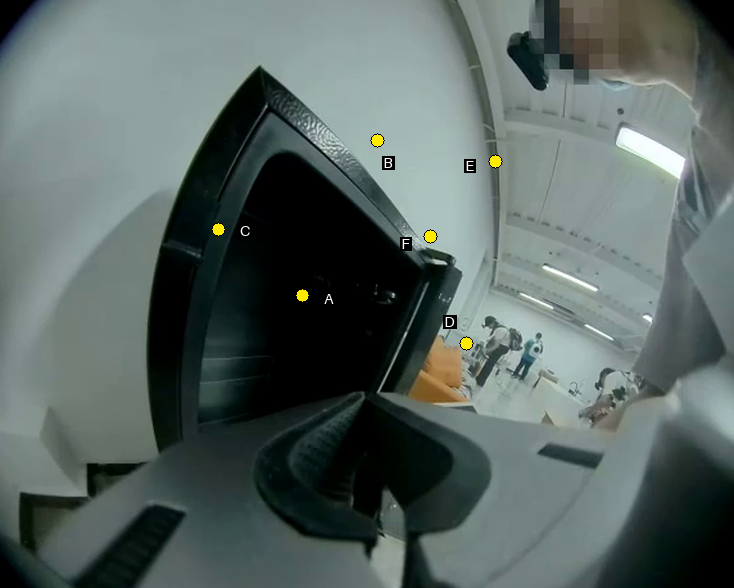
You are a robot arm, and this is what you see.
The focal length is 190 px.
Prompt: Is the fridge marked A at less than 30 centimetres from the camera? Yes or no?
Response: no

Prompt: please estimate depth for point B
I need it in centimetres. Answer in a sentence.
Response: From the viewpoint of this photo, point B is 60.8 centimetres away.

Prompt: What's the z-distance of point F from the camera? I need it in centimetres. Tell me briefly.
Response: Point F is at a depth of 122.9 centimetres.

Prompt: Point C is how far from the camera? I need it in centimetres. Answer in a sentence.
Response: Relative to the camera, point C sits at a depth of 8.7 centimetres.

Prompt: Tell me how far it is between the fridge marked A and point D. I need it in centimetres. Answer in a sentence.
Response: In the real scene, the fridge marked A and point D are separated by 291.5 centimetres, point to point.

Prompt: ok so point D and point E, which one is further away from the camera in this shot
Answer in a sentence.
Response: For point D versus point E, the deeper object is point D.

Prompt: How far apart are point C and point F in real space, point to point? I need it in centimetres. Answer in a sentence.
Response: The distance from point C to point F is 129.4 centimetres.

